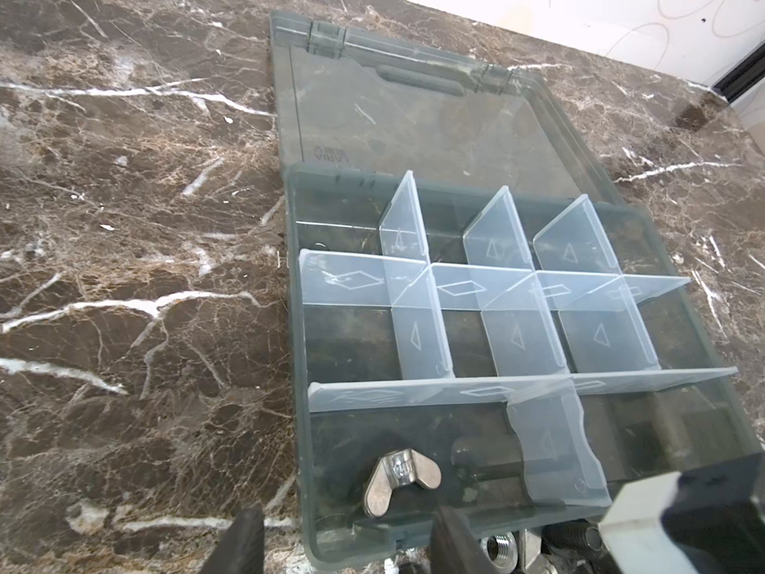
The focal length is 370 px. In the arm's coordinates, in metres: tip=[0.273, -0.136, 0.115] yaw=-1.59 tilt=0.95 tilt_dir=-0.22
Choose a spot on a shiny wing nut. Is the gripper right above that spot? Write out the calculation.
Shiny wing nut: pixel (401, 467)
Spot straight below the gripper: (300, 527)
Offset right in the image ~ 0.059 m
Offset up in the image ~ 0.025 m
Image right, in the arm's axes = (cos(yaw), sin(yaw)) = (cos(-1.59), sin(-1.59)) = (-0.019, -1.000)
Image up, in the arm's axes = (-sin(yaw), cos(yaw)) = (1.000, -0.019)
Move = offset right * image right + offset up * image up = 0.059 * (-0.019, -1.000) + 0.025 * (1.000, -0.019) = (0.024, -0.059) m
New position = tip + move = (0.273, -0.136) + (0.024, -0.059) = (0.297, -0.195) m
Distance to move = sqrt(0.024**2 + (-0.059)**2) = 0.064 m
Lined up (within 0.02 m)? 0.064 >= 0.02, so no
